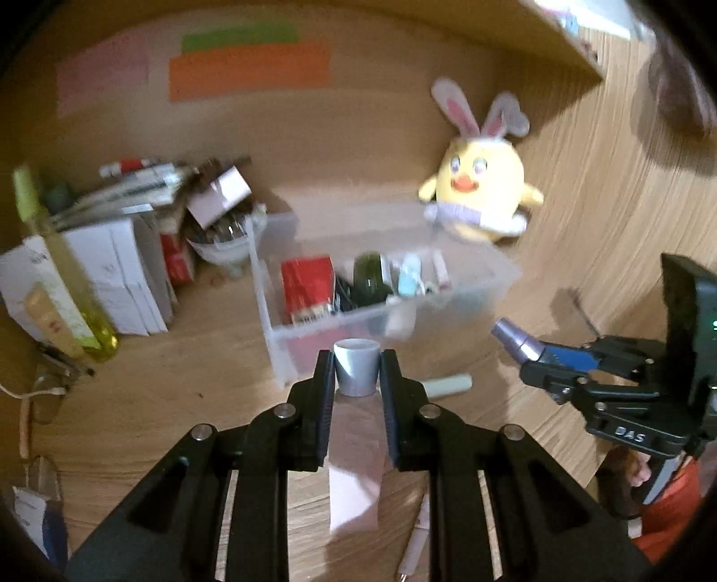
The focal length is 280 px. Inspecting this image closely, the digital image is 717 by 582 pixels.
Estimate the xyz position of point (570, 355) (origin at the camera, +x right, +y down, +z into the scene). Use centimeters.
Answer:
(16.3, 5.1, 16.1)

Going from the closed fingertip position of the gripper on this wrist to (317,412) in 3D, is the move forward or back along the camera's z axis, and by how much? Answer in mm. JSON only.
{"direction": "back", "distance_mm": 50}

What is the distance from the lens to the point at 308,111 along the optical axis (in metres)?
0.312

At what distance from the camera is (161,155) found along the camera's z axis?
0.256 meters

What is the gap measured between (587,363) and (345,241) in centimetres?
29.5

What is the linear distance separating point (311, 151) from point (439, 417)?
378 mm

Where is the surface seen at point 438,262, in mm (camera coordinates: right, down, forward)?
(108, -37, 359)

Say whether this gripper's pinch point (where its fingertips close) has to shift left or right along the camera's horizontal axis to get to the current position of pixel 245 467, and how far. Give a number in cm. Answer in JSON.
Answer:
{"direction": "left", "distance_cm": 2.8}

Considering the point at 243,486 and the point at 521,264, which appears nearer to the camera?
the point at 243,486

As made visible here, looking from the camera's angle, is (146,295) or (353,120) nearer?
(146,295)

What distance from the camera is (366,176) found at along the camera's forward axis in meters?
0.419

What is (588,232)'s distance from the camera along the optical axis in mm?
307

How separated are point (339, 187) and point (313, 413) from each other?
0.388m

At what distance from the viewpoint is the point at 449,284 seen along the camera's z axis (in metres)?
0.329

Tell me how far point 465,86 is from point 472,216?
251mm

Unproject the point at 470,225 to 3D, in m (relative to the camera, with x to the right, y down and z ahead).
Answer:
(0.166, -0.094, 0.377)

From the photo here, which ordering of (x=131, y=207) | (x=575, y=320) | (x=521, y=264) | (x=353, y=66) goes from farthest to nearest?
(x=521, y=264) → (x=575, y=320) → (x=353, y=66) → (x=131, y=207)

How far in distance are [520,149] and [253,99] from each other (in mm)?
432

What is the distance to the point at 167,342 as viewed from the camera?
235 mm

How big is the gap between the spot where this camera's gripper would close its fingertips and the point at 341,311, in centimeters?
13.0

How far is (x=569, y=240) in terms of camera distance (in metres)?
0.343

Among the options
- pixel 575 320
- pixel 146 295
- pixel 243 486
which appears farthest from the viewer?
pixel 575 320

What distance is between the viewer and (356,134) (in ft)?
1.193

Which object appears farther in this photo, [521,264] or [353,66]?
[521,264]

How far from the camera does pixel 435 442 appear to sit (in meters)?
0.071

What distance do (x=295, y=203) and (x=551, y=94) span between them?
463 millimetres

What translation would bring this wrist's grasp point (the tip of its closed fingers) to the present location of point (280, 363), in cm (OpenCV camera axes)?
(-5.8, 2.0, 6.4)
